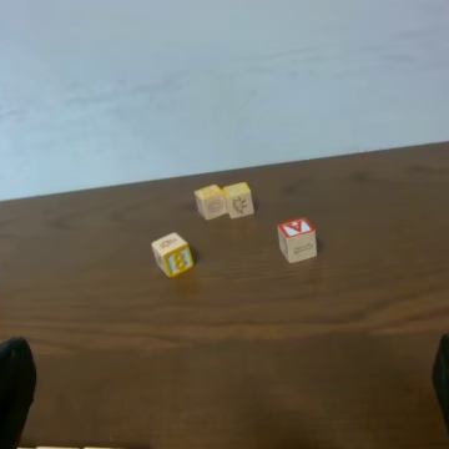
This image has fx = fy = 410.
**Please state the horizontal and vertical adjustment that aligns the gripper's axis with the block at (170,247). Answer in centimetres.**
Left 5.7 centimetres / down 11.8 centimetres.

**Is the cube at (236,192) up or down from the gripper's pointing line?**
Down.

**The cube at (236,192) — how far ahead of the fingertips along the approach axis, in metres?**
Roughly 0.371 metres.

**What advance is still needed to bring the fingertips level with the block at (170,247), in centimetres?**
Roughly 28.4 centimetres.

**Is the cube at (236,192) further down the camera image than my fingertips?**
No.

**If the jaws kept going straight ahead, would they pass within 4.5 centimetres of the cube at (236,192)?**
No.

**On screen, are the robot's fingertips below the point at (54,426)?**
No.

